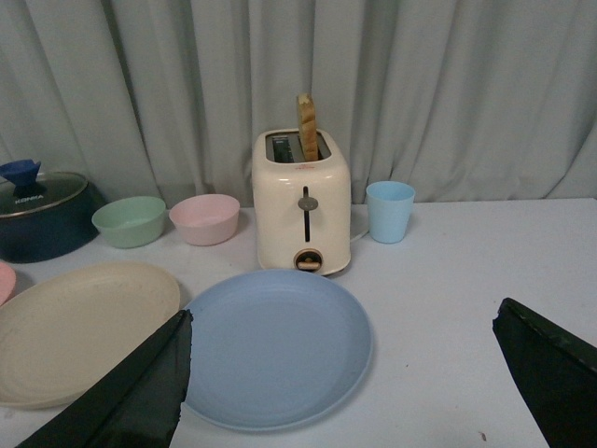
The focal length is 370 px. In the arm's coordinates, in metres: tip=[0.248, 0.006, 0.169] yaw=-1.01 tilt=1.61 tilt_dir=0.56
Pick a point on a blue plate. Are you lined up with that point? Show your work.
Blue plate: at (275, 343)
Spot straight below the gripper: below the image
Gap right in the image: about -0.044 m
Gap up in the image: about 0.238 m
Image right, in the arm's axes = (cos(yaw), sin(yaw)) = (cos(-1.01), sin(-1.01)) = (0.532, -0.847)
Image up, in the arm's axes = (-sin(yaw), cos(yaw)) = (0.847, 0.532)
Move = gap right * image right + gap up * image up = -0.044 * (0.532, -0.847) + 0.238 * (0.847, 0.532) = (0.178, 0.164) m
New position = tip + move = (0.248, 0.006) + (0.178, 0.164) = (0.426, 0.170) m
Length of the move = sqrt(0.178^2 + 0.164^2) = 0.242 m
Lined up (within 0.02 m)? 0.242 >= 0.02, so no
